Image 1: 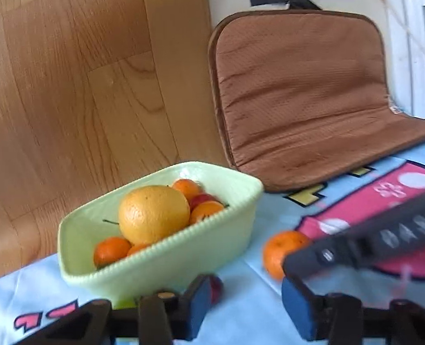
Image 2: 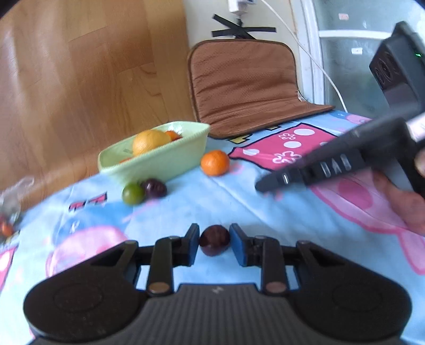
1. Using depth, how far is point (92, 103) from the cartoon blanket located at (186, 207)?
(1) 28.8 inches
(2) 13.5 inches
(2) 13.5 inches
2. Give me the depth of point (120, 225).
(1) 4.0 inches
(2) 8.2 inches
(2) 8.2 inches
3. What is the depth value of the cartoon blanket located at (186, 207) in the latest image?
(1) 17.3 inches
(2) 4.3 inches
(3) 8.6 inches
(3) 8.6 inches
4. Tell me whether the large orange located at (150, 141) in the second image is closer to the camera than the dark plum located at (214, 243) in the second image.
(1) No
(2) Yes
(1) No
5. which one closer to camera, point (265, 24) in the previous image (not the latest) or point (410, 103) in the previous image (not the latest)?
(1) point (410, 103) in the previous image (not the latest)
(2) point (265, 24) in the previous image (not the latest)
(2) point (265, 24) in the previous image (not the latest)
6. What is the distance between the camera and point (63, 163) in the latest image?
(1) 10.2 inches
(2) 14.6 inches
(2) 14.6 inches
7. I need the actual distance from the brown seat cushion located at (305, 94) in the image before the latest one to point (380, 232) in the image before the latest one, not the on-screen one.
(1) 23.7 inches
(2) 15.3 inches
(2) 15.3 inches
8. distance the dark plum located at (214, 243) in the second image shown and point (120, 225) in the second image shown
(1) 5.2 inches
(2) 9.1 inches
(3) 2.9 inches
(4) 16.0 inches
(1) 5.2 inches
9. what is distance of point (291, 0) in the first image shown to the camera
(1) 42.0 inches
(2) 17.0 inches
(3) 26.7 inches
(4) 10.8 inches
(2) 17.0 inches
